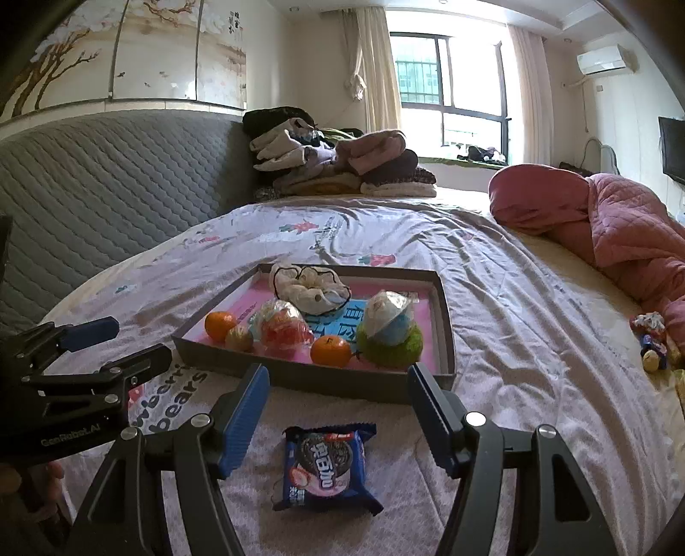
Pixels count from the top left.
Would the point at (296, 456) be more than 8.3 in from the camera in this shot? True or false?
false

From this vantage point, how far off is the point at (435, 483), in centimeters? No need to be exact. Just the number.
14

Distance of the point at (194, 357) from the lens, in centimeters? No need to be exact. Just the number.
26

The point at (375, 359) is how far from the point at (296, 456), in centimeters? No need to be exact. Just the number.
12

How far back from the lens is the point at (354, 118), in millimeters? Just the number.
2314

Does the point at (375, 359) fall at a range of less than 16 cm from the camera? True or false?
false

